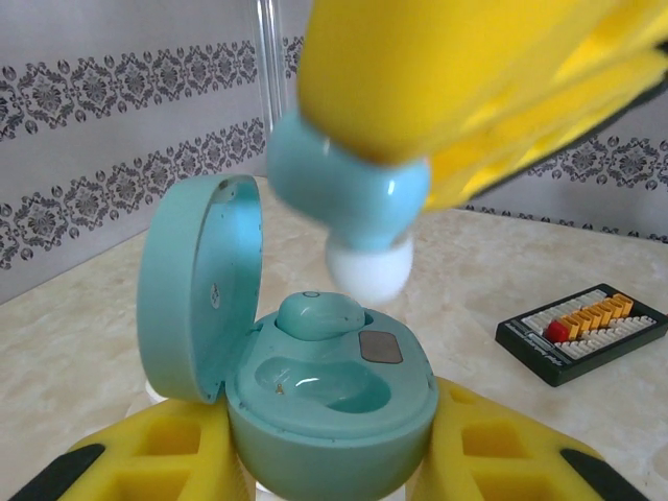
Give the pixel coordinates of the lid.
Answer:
(194,286)

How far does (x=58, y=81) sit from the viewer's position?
1.548ft

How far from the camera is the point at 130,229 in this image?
1.947 feet

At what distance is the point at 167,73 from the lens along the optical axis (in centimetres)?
59.5

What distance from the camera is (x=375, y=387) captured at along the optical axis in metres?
0.076

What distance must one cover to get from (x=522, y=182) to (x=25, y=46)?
0.680 meters

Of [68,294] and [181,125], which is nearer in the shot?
[68,294]

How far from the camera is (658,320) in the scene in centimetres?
36.4

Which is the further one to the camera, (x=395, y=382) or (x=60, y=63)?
(x=60, y=63)

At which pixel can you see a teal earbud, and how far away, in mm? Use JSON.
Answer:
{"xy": [351, 188], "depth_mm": 48}

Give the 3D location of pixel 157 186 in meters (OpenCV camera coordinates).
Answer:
(-0.257, -0.102, 0.620)

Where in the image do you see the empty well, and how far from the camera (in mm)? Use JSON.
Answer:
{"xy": [318, 382], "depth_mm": 81}

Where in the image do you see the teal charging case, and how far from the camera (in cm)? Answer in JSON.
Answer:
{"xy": [334, 412], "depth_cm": 6.5}

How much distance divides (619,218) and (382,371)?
68.1 centimetres

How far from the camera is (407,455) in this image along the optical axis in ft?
0.215

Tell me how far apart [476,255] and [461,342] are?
0.166 metres

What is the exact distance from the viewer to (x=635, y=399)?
0.314 m

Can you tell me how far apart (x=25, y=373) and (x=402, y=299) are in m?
0.365

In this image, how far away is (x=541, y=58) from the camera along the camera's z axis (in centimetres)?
3.8

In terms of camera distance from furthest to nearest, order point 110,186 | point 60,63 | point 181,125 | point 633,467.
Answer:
point 181,125 > point 110,186 > point 60,63 > point 633,467

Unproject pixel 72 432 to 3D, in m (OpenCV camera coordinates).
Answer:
(-0.195, 0.137, 0.312)
